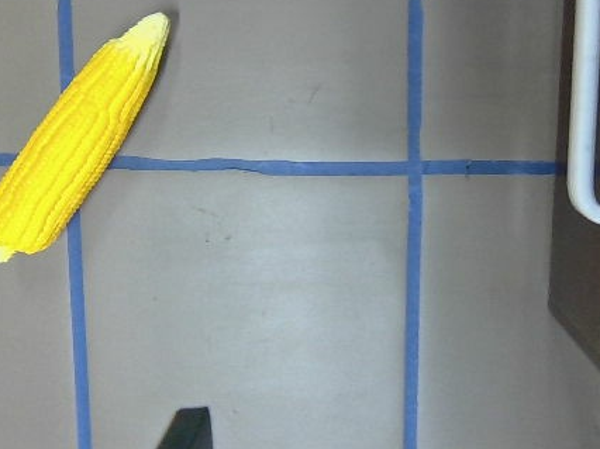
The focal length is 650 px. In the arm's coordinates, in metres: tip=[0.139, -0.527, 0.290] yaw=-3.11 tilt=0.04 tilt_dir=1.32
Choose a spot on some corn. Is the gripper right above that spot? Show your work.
Corn: at (78, 138)
Going straight down, the gripper lands at: (378, 205)
Offset right in the picture ≈ -0.191 m
Offset up in the picture ≈ 0.052 m
Picture right, in the arm's axes = (cos(yaw), sin(yaw)) = (cos(-3.11), sin(-3.11)) = (-1.000, -0.032)
Picture up, in the arm's axes = (-sin(yaw), cos(yaw)) = (0.032, -1.000)
Move = offset right × picture right + offset up × picture up = -0.191 × (-1.000, -0.032) + 0.052 × (0.032, -1.000) = (0.193, -0.046) m
Goal = tip + move = (0.139, -0.527) + (0.193, -0.046) = (0.332, -0.573) m
Length of the move = √(0.193² + (-0.046)²) = 0.198 m
Lined up (within 0.02 m)? 0.198 ≥ 0.02, so no
